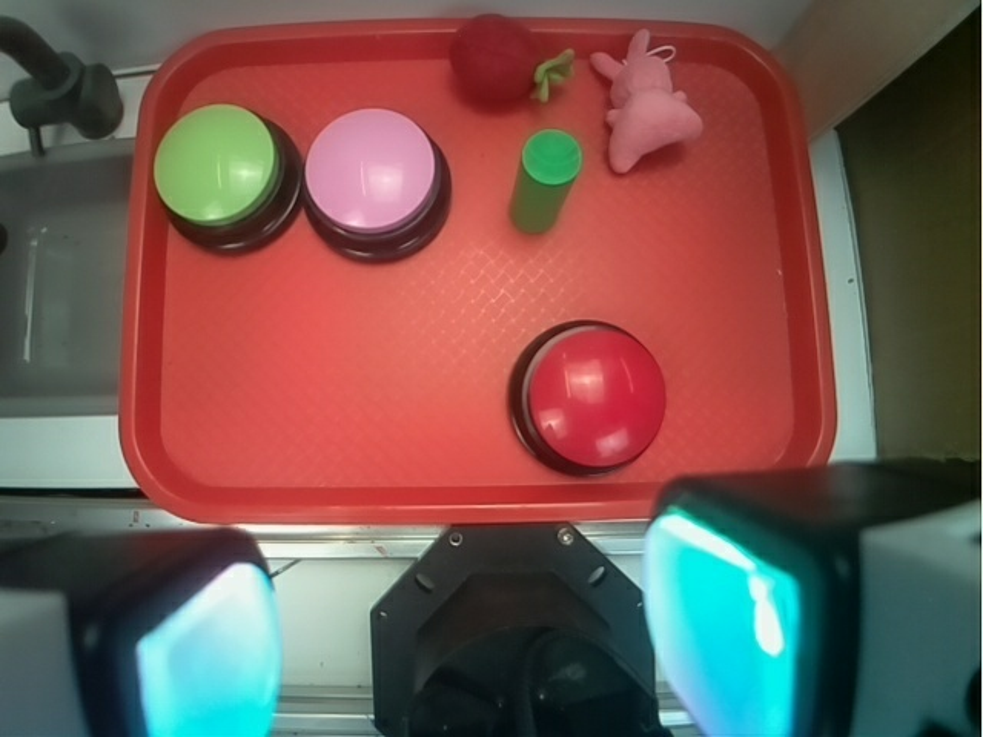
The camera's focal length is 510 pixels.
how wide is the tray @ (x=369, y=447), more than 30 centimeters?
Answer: no
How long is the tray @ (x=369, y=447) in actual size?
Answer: roughly 40.0 centimeters
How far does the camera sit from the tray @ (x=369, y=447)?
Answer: roughly 29.0 centimeters
